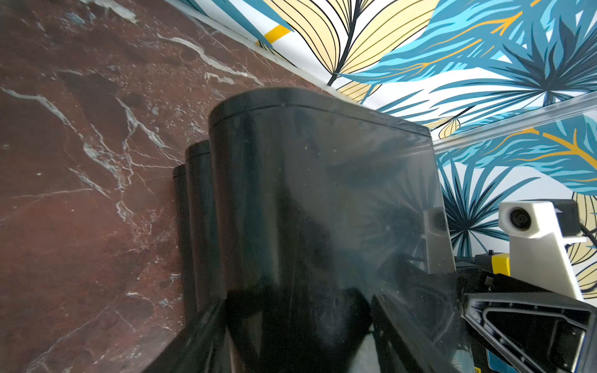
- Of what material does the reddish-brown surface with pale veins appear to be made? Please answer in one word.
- Stone
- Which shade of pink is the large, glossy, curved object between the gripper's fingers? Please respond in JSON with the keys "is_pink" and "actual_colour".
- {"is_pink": false, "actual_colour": "black"}
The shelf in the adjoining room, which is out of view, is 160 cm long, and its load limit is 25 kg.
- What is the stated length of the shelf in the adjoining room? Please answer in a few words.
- 160 cm long
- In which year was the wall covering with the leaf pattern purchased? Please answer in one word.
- Indeterminable
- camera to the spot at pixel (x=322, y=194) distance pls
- Close to 9.2 cm.
